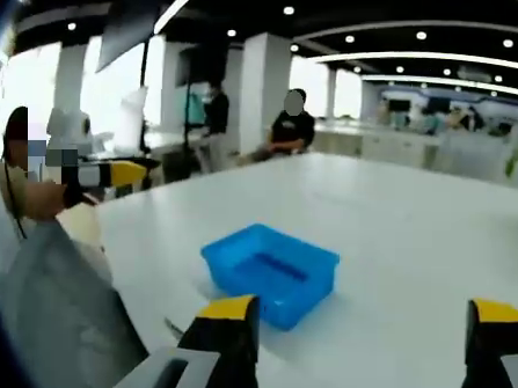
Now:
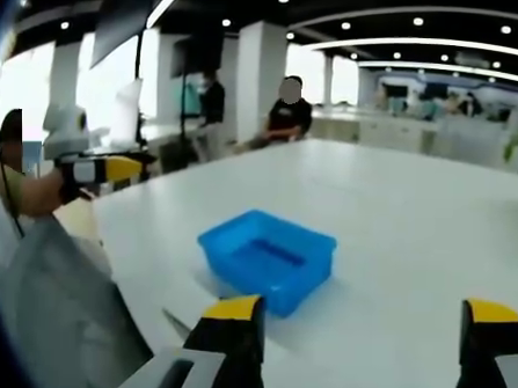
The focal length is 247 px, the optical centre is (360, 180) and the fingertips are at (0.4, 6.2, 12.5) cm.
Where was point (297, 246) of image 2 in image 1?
[300, 261]
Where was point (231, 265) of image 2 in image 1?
[234, 279]
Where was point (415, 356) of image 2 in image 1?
[416, 367]
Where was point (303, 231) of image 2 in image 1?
[306, 246]
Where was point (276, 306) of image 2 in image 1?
[277, 319]
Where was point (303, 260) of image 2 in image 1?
[305, 275]
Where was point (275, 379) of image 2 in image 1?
out of view
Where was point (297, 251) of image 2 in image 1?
[300, 266]
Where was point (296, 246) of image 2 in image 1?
[299, 261]
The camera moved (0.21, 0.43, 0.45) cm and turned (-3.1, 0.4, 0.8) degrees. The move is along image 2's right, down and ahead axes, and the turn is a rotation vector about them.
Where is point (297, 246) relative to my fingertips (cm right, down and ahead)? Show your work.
Match in image 1: (300, 261)
Lens distortion: small
Corrected for the turn = (300, 261) rotated by (3.1, -0.4, -0.8) degrees = (300, 247)
Shift in x = 300 - 297 = 3 px, too small to triangulate
Estimated depth ≈ 34.6 cm
Right of the camera ≈ -9.3 cm
Down from the camera ≈ 9.7 cm
Offset = (right, down, depth) - fingertips = (-9.3, 9.7, 34.6) - (0.4, 6.2, 12.5) = (-9.7, 3.5, 22.1) cm
Between the fingers? no
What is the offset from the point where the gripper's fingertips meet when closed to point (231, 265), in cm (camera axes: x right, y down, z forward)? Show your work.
Match in image 1: (234, 279)
Lens distortion: too large to triangulate
Estimated depth ≈ 25.2 cm
Right of the camera ≈ -15.3 cm
Down from the camera ≈ 10.1 cm
Offset = (right, down, depth) - fingertips = (-15.3, 10.1, 25.2) - (0.4, 6.2, 12.5) = (-15.7, 3.9, 12.7) cm
Between the fingers? no
